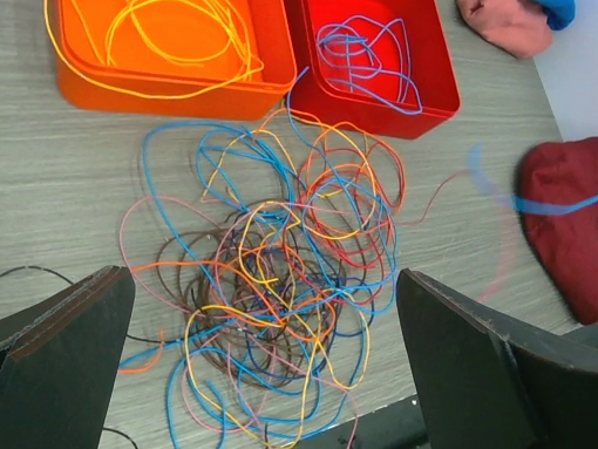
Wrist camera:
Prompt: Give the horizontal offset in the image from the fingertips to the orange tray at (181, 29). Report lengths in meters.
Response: 0.078 m to the left.

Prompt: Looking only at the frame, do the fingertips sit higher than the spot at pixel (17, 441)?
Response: Yes.

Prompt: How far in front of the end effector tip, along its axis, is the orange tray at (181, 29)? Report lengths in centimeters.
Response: Around 31.8 cm to go.

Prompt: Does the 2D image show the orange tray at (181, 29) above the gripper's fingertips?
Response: Yes.

